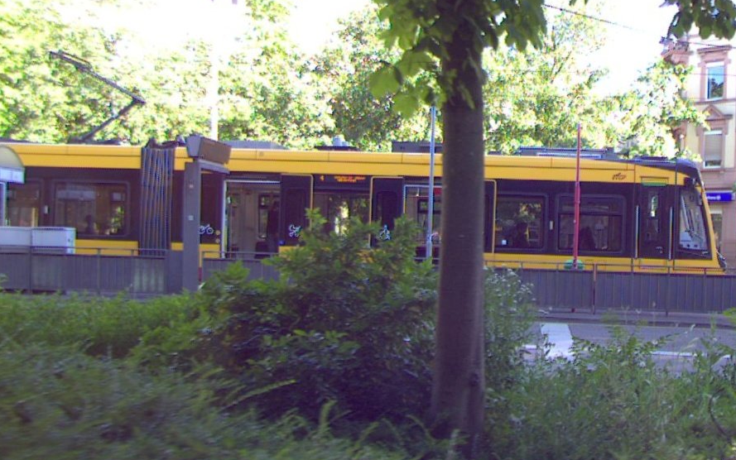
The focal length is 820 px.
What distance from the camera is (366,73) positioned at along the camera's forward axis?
13.8 feet

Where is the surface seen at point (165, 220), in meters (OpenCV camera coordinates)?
(-4.55, -0.19, 19.47)

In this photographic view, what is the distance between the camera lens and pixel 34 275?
17.7 m

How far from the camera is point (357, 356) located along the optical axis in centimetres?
491

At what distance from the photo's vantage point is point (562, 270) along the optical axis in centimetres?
1559

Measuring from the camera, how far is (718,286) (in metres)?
15.0

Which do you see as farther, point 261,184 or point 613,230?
point 261,184

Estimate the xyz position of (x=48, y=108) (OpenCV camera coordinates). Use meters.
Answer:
(-13.16, -4.84, 36.50)

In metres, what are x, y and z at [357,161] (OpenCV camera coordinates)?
(-0.19, -1.46, 18.59)

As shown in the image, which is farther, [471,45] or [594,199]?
[594,199]

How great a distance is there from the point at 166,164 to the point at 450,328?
16085 millimetres

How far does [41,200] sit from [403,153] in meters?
8.45

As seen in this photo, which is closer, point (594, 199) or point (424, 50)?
point (424, 50)

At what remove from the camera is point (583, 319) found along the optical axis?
14663mm

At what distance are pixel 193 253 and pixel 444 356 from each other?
13285mm

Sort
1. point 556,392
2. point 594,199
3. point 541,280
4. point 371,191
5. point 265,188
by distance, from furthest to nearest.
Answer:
1. point 265,188
2. point 371,191
3. point 594,199
4. point 541,280
5. point 556,392

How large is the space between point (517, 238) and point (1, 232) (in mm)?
10688

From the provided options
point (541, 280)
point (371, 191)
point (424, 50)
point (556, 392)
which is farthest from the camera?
point (371, 191)

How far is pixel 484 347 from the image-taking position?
5146 millimetres

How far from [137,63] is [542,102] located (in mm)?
17106

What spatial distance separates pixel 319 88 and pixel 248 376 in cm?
3224

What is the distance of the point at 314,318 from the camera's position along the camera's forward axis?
5.28 meters

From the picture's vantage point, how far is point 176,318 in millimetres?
5784
